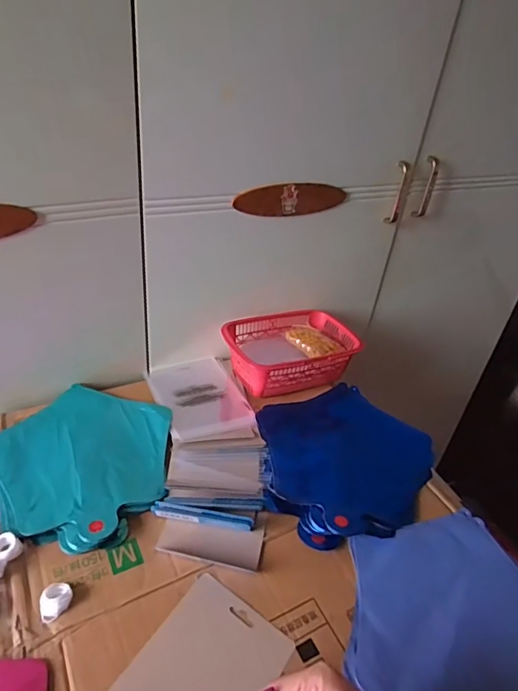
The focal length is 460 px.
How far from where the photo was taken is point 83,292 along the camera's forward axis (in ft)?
2.244

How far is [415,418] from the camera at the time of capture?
1530 mm

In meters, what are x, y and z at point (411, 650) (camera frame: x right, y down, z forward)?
(0.148, 0.298, 0.465)

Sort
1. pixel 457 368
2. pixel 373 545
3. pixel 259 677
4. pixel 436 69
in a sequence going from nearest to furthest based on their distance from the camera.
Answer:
pixel 259 677 → pixel 373 545 → pixel 436 69 → pixel 457 368

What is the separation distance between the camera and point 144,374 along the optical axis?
0.774m

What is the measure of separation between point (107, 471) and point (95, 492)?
3.3cm

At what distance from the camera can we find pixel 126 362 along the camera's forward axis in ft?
2.443

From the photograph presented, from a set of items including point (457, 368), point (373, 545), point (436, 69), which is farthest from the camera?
point (457, 368)

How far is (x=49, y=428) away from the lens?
2.099 ft

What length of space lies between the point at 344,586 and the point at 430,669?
0.335 feet

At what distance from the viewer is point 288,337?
805 millimetres

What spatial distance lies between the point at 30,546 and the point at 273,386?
0.386m

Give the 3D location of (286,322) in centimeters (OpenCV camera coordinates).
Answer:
(5.0, -4.2, 84.5)

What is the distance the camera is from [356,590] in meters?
0.507

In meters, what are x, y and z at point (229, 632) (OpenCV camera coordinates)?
(-0.029, 0.281, 0.459)

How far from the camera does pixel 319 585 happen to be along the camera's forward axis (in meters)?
0.506

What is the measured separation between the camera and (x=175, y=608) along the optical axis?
0.473m

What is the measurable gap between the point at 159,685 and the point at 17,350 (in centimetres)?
46.9

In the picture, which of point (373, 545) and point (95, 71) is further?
point (95, 71)

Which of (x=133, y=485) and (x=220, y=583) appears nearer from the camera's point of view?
(x=220, y=583)

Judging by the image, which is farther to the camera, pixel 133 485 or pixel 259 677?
pixel 133 485

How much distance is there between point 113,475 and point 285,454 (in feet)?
0.745

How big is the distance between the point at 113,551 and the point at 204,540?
0.329 ft
